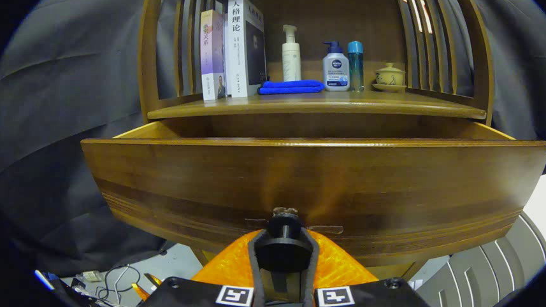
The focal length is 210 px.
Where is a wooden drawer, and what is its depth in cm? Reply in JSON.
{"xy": [409, 185], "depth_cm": 11.8}
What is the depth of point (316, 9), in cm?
46.9
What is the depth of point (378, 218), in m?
0.130
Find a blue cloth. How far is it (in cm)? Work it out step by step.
Location: (308, 86)
Edge pixels: (259, 88), (323, 86)
Apparent size = sqrt((323 - 259)**2 + (88 - 86)**2) = 64 px
True size ~ 13.3 cm
Depth = focal length * true size / apparent size = 210 * 13.3 / 64 = 43.6 cm
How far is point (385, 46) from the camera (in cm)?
47.7
